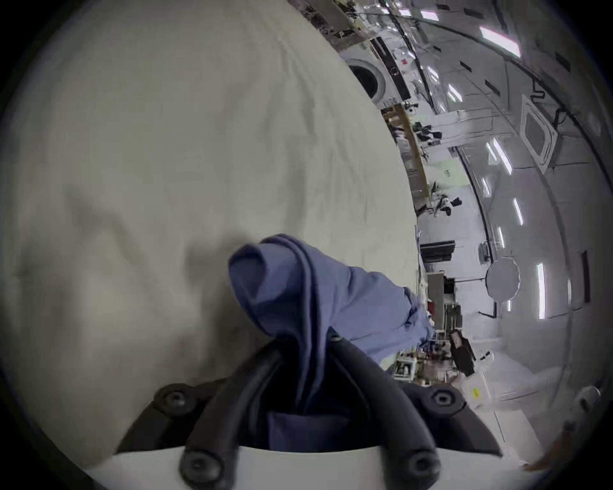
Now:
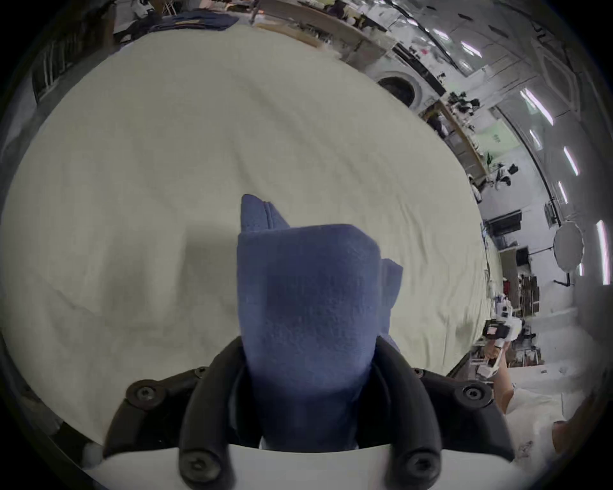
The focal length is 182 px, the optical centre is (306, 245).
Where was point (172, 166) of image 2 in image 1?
out of view
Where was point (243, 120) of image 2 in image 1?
out of view
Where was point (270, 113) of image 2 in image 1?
out of view
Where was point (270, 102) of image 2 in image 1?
out of view
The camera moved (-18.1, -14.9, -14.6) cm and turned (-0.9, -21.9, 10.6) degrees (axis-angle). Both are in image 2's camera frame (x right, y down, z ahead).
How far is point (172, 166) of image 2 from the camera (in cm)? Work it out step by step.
Same point in image 1: out of view, so can't triangulate
Depth: about 13.7 cm
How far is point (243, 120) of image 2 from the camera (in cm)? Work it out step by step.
Same point in image 1: out of view, so can't triangulate
Depth: about 18.8 cm
